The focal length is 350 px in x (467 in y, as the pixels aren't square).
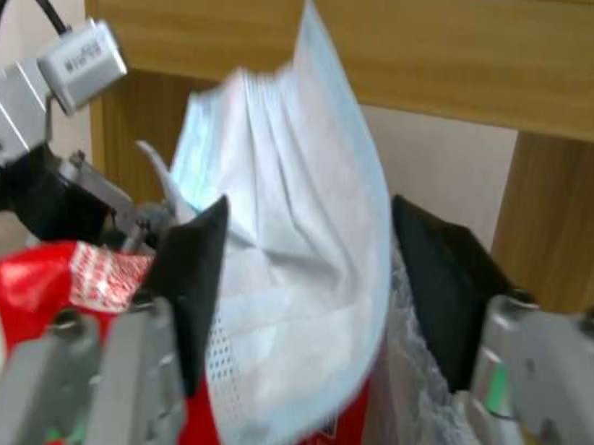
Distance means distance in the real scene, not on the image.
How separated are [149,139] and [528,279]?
1.888 feet

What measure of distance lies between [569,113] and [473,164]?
48.2cm

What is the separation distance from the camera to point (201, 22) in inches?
12.61

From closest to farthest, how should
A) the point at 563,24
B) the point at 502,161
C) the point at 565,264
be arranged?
the point at 563,24 → the point at 565,264 → the point at 502,161

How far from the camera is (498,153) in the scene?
28.44 inches

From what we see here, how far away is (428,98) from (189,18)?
0.725 feet

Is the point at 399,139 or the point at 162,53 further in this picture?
the point at 399,139

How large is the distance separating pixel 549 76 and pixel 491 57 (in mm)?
45

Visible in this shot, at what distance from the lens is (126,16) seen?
33.4 centimetres

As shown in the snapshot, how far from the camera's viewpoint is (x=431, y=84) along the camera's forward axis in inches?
11.47

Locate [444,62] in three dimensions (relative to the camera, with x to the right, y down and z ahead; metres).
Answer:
(0.119, -0.097, 0.286)

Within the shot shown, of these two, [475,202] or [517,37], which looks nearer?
[517,37]

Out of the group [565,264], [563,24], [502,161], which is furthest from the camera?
[502,161]

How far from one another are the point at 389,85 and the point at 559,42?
0.411 feet

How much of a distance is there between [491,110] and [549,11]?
0.063m

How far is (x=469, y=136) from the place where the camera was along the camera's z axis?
72.6cm

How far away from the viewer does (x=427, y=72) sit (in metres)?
0.290

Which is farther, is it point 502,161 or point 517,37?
point 502,161

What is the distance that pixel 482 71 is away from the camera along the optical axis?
28.3 cm

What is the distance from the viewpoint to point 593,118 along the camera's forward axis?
10.88 inches

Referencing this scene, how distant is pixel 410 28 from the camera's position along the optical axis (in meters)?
0.286

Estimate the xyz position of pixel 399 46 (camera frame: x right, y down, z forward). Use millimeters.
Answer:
(84, -109, 290)

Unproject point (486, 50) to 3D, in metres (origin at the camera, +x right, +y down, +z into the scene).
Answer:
(0.149, -0.102, 0.279)
